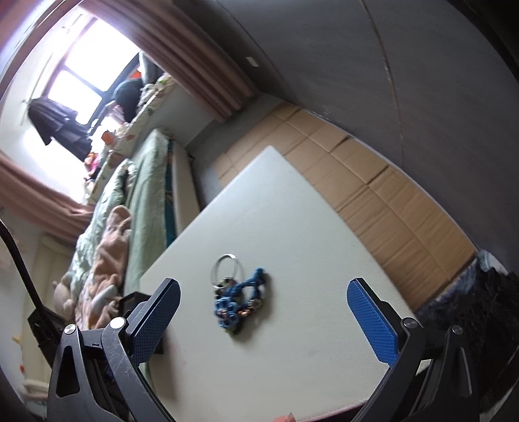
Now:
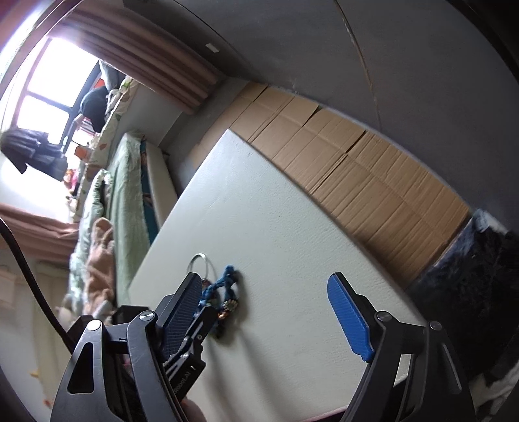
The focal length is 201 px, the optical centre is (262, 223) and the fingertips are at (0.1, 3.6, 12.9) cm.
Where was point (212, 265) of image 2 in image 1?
[241, 266]
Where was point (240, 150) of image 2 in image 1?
[280, 166]
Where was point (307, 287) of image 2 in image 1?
[329, 294]
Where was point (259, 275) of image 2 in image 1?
[286, 279]
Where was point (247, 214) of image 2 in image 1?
[282, 224]
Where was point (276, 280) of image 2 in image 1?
[303, 286]
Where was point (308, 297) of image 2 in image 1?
[329, 304]
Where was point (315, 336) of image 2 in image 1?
[331, 339]
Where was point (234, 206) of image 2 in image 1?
[270, 216]
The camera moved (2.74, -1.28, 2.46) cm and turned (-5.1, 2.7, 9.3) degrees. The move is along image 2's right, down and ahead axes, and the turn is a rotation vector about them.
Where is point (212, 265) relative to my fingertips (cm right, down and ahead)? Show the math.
Same point in image 1: (241, 266)
Lens distortion: small
With the camera's turn undone = (241, 266) rotated by (5.1, -2.7, -9.3) degrees = (238, 251)
Shift in x = 238 - 212 = 26 px
Pixels from centre = 238 - 262 = -24 px
Depth = (focal length * move right - pixels from centre * move ahead) / shift = (201 * 2.74 - (-24) * 2.46) / 26 = (550.74 - (-59.04)) / 26 = 609.78 / 26 = 23.5 cm
Right of the camera: about -6.1 cm
Down from the camera: about 5.1 cm
From the fingertips = (right, down, depth) - fingertips = (-6.1, 5.1, 23.5) - (0.1, 3.6, 12.9) = (-6.2, 1.5, 10.6) cm
Is that point where the fingertips would close? no
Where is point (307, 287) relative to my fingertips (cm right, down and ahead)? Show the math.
Same point in image 1: (329, 294)
Lens distortion: too large to triangulate
Depth: about 15.7 cm
Right of the camera: about 3.7 cm
Down from the camera: about 5.3 cm
From the fingertips = (right, down, depth) - fingertips = (3.7, 5.3, 15.7) - (0.1, 3.6, 12.9) = (3.6, 1.7, 2.8) cm
Is that point where the fingertips would close? no
